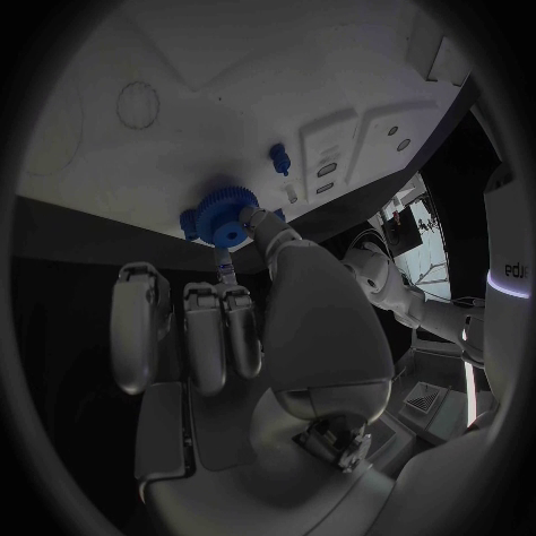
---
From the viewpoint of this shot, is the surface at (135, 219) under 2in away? no
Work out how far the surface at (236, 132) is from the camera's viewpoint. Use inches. approx. 3.3in
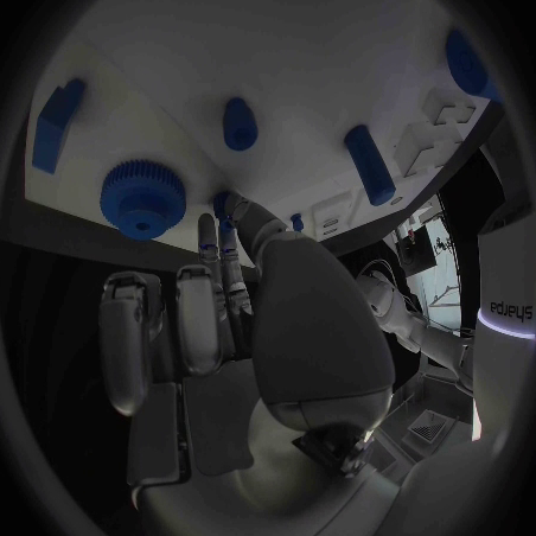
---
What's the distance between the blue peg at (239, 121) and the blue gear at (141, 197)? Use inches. approx. 2.7in
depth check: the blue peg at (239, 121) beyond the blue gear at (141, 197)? no
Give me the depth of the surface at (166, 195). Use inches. approx. 3.2in
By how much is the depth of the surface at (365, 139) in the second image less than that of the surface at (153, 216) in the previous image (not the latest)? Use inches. 1.9in
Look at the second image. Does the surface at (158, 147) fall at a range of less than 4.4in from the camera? yes
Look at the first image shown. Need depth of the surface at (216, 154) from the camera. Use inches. approx. 3.7in
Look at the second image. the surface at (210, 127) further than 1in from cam yes
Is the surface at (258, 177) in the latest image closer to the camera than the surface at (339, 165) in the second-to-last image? yes
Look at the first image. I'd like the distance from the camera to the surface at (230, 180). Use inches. approx. 4.9in
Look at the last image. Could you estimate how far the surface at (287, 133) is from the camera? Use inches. approx. 2.7in
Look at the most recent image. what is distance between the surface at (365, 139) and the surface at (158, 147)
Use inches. approx. 4.4in
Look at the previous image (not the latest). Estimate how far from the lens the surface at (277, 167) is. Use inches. approx. 4.4in
